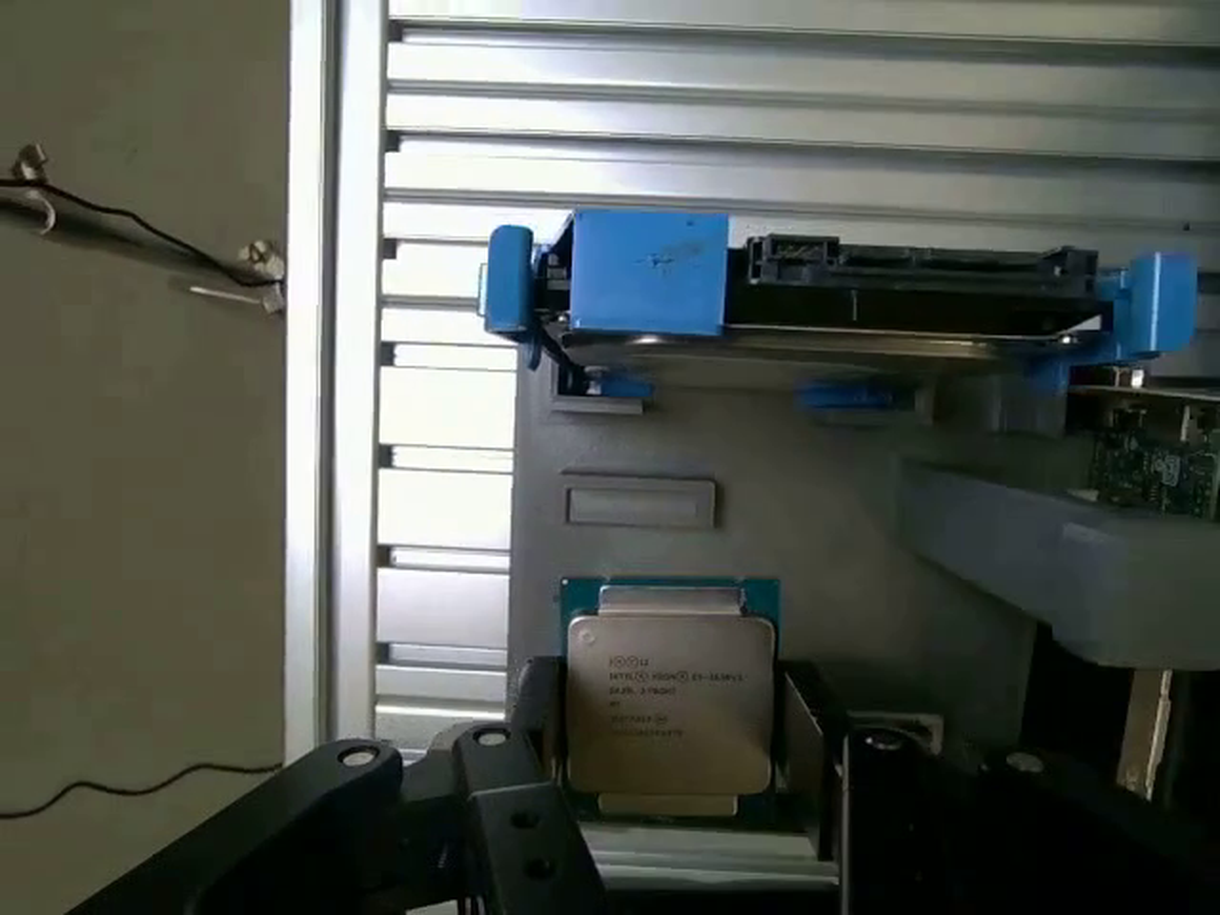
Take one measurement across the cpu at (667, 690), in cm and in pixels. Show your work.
True size ≈ 4.5 cm
Opposite edges: (664, 815), (670, 581)
Apparent size = sqrt((670 - 664)^2 + (815 - 581)^2) = 234 px
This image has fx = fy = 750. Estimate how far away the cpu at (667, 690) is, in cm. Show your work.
Depth = focal length * true size / apparent size = 750 * 4.5 / 234 = 14.4 cm
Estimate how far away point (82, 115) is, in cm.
109.8
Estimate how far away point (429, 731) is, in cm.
29.6
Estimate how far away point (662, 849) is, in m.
0.283
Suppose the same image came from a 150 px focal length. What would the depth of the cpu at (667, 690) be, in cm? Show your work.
Depth = focal length * true size / apparent size = 150 * 4.5 / 234 = 2.9 cm
